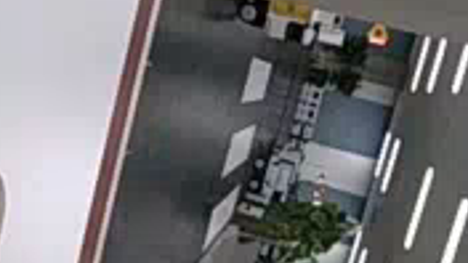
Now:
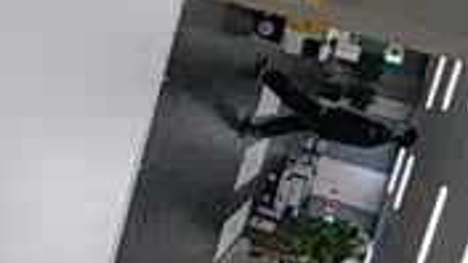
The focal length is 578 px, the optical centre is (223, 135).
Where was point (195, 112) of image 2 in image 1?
[179, 100]
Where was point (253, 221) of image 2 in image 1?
[242, 208]
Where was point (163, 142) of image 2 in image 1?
[148, 129]
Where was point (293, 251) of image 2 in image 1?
[282, 236]
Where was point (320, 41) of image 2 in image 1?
[303, 24]
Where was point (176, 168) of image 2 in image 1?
[162, 155]
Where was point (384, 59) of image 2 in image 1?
[368, 42]
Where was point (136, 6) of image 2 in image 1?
out of view
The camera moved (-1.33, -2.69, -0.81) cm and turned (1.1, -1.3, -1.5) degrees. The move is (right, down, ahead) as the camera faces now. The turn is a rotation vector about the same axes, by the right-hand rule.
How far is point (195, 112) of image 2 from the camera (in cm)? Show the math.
Match in image 1: (179, 100)
Lens distortion: small
With the camera's turn undone = (179, 100) rotated by (-1.1, 1.3, 1.5) degrees = (193, 110)
Shift in x = 193 - 195 = -2 px, too small to triangulate
Depth ≈ 435.8 cm
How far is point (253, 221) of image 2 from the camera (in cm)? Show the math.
Match in image 1: (242, 208)
Lens distortion: small
With the camera's turn undone = (242, 208) rotated by (-1.1, 1.3, 1.5) degrees = (253, 220)
Shift in y = 220 - 221 = -1 px, too small to triangulate
Depth ≈ 911.5 cm
